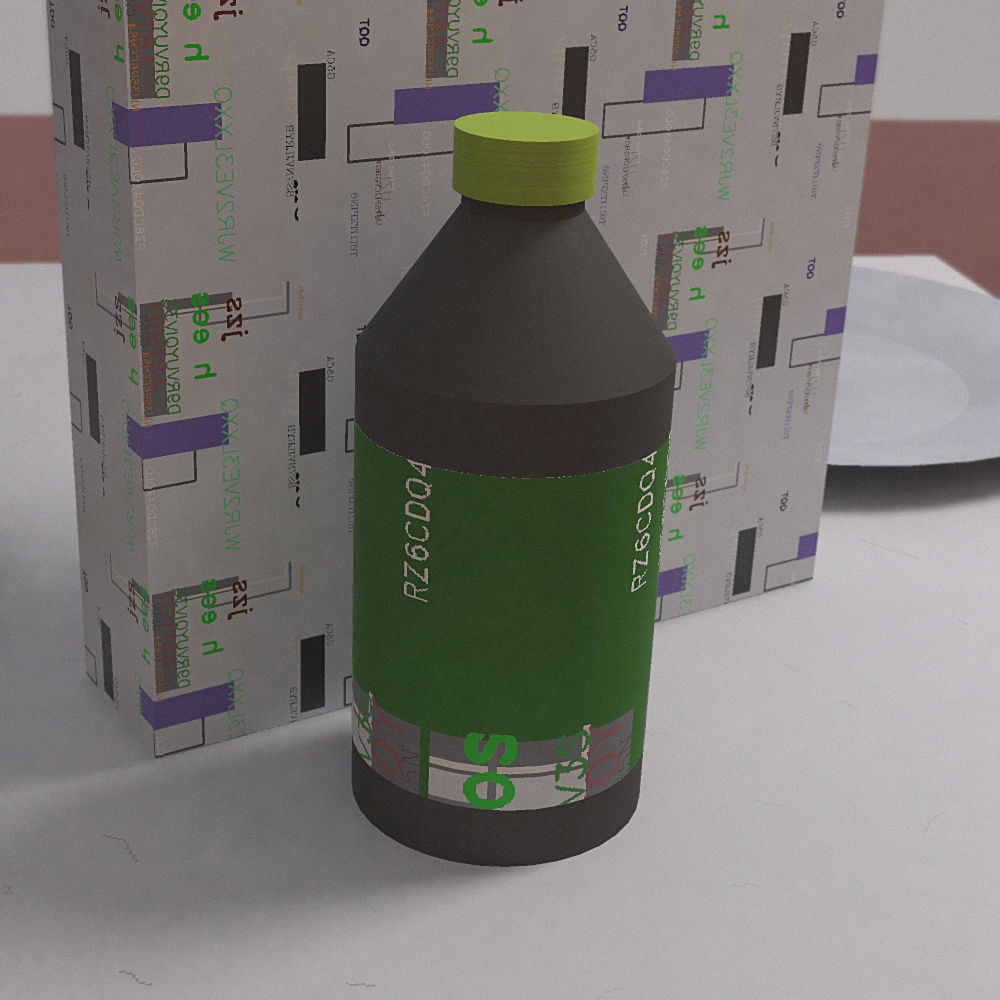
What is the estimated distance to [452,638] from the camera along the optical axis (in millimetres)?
372

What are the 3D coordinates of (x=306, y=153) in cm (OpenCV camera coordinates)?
(-4.3, -7.7, 39.0)

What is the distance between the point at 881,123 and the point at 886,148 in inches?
14.46

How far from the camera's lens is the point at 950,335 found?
0.737m

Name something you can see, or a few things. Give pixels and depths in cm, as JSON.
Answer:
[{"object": "bottle", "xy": [508, 516], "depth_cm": 35.9}]

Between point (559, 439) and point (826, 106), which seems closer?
point (559, 439)

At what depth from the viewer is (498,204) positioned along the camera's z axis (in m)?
0.356

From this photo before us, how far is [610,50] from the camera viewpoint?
0.424 m

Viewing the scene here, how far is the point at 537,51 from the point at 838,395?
299 mm

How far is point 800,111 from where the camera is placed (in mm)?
464

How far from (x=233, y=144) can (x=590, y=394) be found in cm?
9.8

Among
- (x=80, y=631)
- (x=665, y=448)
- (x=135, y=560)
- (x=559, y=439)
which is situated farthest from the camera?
(x=80, y=631)

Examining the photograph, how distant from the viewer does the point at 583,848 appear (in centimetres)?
39.9

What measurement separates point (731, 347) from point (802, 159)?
0.176ft

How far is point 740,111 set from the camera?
17.83 inches

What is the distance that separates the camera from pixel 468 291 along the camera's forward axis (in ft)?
1.168

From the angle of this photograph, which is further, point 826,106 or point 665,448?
point 826,106

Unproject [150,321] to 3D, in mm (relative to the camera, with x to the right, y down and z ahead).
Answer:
(-76, -39, 384)
